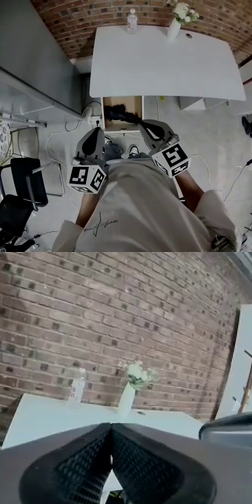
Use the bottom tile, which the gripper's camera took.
Can you tell how far the surface at (x=179, y=260) is from the camera?
A. 214.3 cm
B. 103.8 cm
=> B. 103.8 cm
Is it the surface at (x=24, y=364) or the surface at (x=249, y=294) that's closer to the camera?
A. the surface at (x=249, y=294)
B. the surface at (x=24, y=364)
=> B. the surface at (x=24, y=364)
What distance separates the surface at (x=65, y=462) from the camera?
A. 6.9 cm
B. 3.4 cm
C. 14.2 cm
=> A. 6.9 cm
Any idea how far the surface at (x=95, y=437) is from the surface at (x=65, y=462)?
A. 1.1 cm
B. 2.9 cm
C. 1.7 cm
D. 4.7 cm
=> B. 2.9 cm
How distant is the surface at (x=179, y=260) from the surface at (x=249, y=294)?
A. 140.0 cm
B. 73.5 cm
=> A. 140.0 cm
